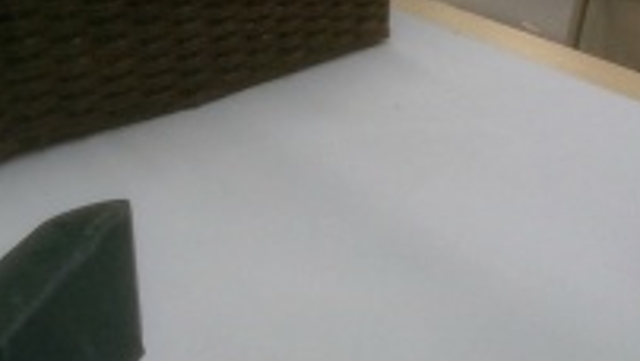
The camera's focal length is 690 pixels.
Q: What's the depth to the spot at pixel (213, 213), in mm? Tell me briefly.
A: The spot at pixel (213, 213) sits 361 mm from the camera.
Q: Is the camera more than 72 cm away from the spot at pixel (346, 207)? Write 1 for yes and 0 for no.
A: 0
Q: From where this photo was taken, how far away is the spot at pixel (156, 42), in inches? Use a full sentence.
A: From the lens, the spot at pixel (156, 42) is about 16.7 in away.
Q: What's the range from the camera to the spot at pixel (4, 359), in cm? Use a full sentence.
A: From the lens, the spot at pixel (4, 359) is about 6.4 cm away.
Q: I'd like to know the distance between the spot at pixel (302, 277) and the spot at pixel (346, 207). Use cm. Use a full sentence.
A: Taking depth into account, the spot at pixel (302, 277) and the spot at pixel (346, 207) are 6.0 cm apart.
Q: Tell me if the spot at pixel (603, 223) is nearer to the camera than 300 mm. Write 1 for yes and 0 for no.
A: 0
